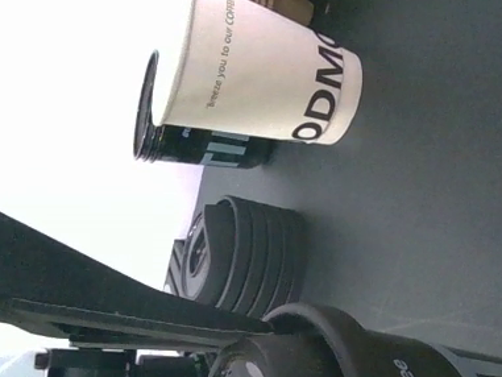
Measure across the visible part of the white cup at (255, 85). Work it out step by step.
Real size ≈ 7.2 cm
Endpoints: (250, 136), (265, 8)
Size in pixels = √((265 - 250)² + (136 - 8)²) = 129 px
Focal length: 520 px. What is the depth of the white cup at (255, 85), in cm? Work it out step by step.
Depth = focal length · real size / size in pixels = 520 · 7.2 / 129 = 29.0 cm
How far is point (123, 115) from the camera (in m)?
0.677
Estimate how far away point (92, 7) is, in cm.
62.0
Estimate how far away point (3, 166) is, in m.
0.647
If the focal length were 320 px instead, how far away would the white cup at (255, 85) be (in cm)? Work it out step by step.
Depth = focal length · real size / size in pixels = 320 · 7.2 / 129 = 17.9 cm
